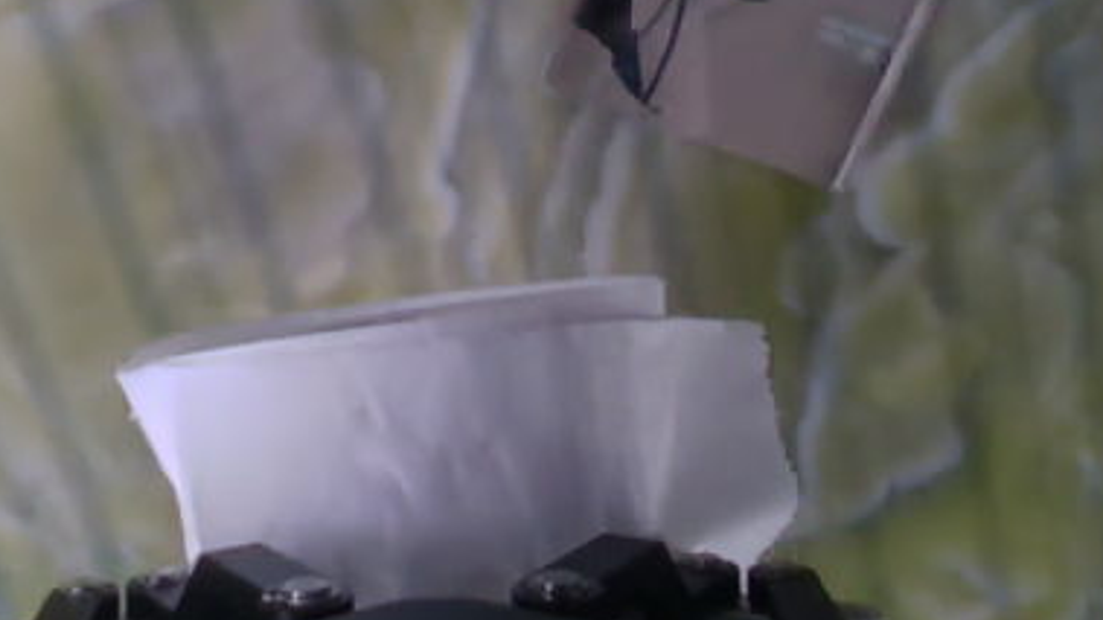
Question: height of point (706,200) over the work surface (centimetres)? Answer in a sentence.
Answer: Its height is 0.0 cm.

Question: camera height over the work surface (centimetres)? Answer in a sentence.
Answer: It's 38.0 cm up.

